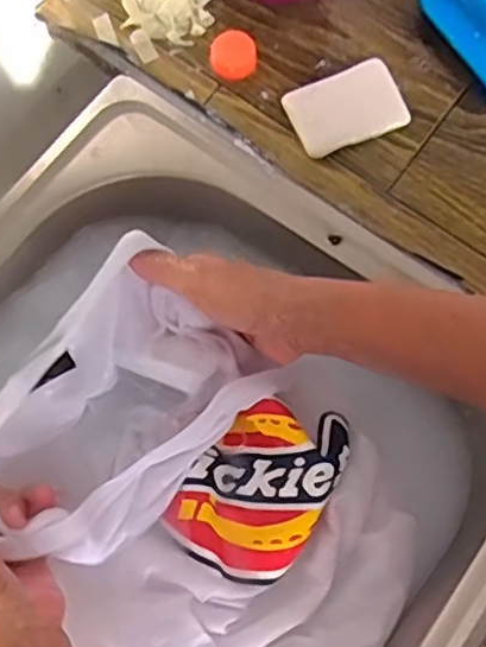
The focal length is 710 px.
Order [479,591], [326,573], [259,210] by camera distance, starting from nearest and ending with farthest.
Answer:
[479,591], [326,573], [259,210]

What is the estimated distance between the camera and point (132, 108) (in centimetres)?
50.6

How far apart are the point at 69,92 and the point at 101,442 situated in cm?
32.1

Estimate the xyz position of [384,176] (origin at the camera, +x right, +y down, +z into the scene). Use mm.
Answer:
(95, -98, 492)

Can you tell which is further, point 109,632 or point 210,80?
point 210,80

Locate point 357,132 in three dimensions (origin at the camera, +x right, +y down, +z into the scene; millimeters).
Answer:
(77, -128, 500)

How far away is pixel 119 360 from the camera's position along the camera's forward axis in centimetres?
46.0

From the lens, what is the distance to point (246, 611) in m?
0.426

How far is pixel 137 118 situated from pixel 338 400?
0.239 metres

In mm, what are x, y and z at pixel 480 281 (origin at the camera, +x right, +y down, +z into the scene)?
(153, -26, 465)

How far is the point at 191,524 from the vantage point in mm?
440

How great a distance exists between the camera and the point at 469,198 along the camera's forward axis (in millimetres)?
486

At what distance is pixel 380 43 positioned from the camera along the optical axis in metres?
0.531

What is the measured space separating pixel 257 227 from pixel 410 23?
188 millimetres

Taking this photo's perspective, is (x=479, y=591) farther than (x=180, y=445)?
No

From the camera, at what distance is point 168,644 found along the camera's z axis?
0.412 m

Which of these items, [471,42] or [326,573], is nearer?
[326,573]

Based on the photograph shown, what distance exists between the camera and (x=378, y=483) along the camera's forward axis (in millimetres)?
463

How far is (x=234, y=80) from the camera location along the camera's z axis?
0.516 metres

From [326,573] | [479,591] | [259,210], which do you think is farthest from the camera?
[259,210]

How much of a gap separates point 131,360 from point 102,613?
0.163 meters

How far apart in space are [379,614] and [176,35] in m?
0.420

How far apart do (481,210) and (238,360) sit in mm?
189
